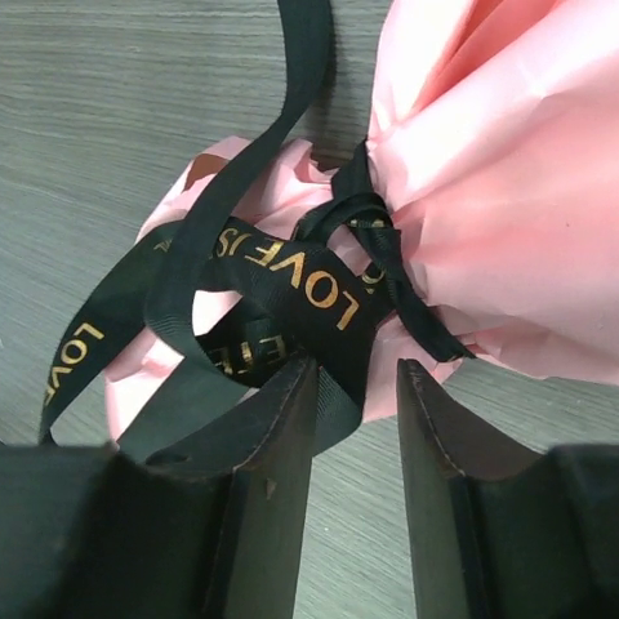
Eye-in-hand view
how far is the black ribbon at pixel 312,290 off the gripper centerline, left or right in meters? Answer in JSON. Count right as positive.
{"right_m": -0.011}
